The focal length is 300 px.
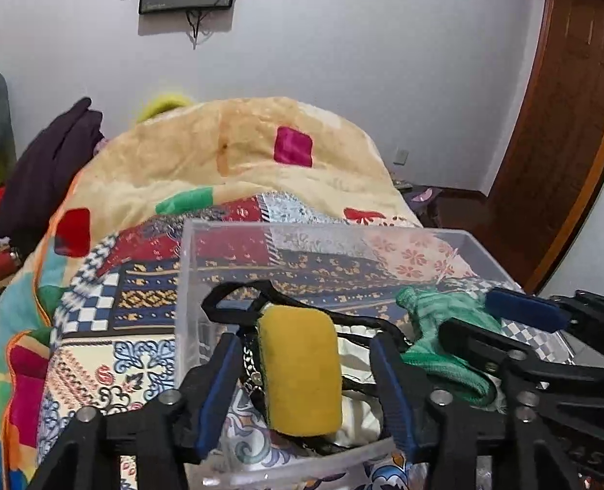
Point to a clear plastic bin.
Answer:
(228, 242)

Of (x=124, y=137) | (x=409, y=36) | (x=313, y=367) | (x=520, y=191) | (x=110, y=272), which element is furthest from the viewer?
(x=520, y=191)

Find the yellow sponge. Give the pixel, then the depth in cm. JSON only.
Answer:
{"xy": [298, 372], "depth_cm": 12.5}

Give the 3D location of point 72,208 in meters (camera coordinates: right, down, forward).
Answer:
(-0.417, -0.074, 0.422)

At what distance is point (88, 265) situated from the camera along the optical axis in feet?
0.97

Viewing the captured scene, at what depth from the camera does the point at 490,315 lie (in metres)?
0.15

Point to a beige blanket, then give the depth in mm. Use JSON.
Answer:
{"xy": [234, 155], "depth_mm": 558}

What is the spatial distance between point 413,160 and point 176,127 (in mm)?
1533

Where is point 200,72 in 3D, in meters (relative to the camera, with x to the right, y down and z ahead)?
(-0.452, -0.781, 1.122)

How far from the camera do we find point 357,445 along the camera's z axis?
13.7cm

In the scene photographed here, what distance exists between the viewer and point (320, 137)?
2.102 ft

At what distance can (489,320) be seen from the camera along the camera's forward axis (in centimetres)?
14.9

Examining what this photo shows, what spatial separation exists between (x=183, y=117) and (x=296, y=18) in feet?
3.04

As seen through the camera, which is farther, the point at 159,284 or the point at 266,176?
the point at 266,176

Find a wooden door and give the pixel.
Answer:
(573,121)

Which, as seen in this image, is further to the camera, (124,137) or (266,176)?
(124,137)

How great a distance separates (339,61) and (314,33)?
0.628ft

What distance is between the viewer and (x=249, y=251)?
212 millimetres

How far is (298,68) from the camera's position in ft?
4.03

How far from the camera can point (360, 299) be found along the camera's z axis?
266 millimetres

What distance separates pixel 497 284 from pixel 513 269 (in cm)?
166.8
